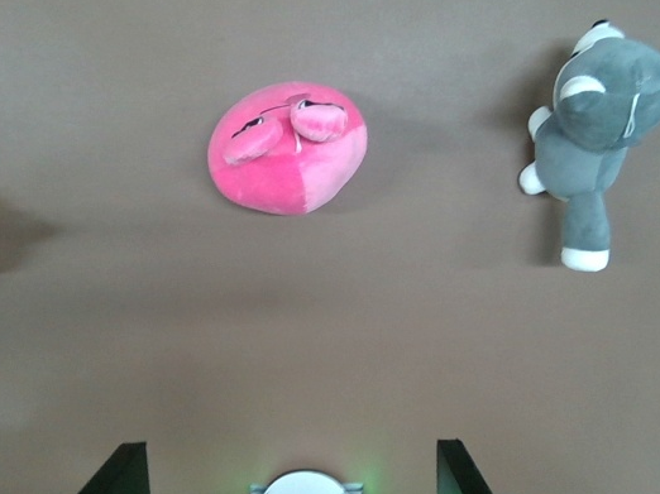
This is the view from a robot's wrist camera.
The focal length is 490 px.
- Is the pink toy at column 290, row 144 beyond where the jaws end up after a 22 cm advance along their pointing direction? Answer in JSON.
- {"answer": true}
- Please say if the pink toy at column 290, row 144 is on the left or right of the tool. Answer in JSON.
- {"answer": "left"}
